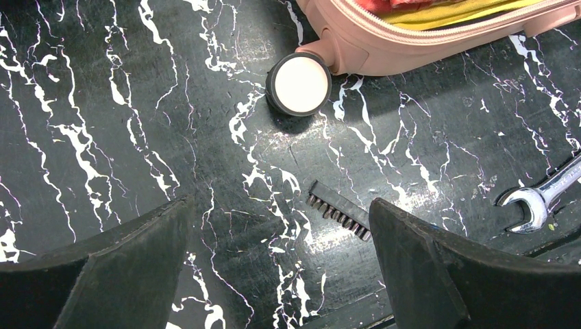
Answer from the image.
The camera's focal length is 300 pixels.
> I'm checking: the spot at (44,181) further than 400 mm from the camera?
no
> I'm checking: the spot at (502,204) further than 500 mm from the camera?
no
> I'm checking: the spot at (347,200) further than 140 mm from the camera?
yes
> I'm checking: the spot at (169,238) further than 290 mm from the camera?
no
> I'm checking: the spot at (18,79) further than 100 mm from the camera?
yes
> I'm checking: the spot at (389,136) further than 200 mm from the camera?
yes
